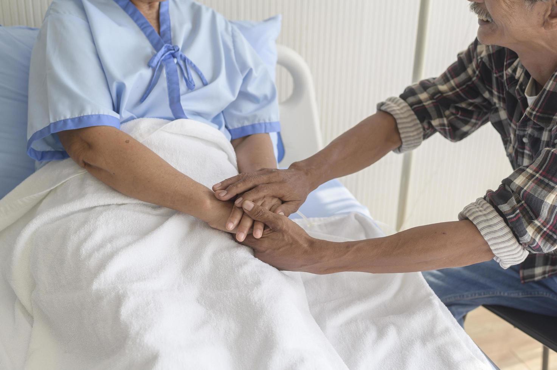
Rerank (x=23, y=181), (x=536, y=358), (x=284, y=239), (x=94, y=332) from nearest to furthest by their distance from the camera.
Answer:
(x=94, y=332), (x=284, y=239), (x=23, y=181), (x=536, y=358)

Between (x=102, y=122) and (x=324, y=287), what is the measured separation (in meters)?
0.63

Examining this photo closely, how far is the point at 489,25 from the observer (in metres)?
1.09

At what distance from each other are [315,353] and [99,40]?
881mm

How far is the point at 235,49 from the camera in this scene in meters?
1.45

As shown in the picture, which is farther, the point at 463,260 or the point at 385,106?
the point at 385,106

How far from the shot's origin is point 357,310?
3.53 feet

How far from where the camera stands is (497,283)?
1404 millimetres

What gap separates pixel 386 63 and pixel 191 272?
1559mm

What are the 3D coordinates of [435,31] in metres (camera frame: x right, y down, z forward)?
(0.70, -0.69, 2.22)

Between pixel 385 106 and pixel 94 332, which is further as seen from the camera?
pixel 385 106

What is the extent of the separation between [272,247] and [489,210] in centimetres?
46

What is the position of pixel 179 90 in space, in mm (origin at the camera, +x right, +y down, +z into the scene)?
(-262, -250, 1309)

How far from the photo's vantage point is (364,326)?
1.03 metres

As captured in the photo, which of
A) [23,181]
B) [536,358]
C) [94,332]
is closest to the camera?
[94,332]

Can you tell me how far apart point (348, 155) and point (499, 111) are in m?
0.43

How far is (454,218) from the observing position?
2723 millimetres

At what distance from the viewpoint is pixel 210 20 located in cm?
144

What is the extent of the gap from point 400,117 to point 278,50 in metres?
0.56

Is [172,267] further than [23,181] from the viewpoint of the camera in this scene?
No

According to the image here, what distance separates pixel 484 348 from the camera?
215 centimetres

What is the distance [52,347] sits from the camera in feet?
3.08

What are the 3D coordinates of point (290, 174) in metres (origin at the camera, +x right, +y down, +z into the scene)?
(0.03, -0.03, 1.32)
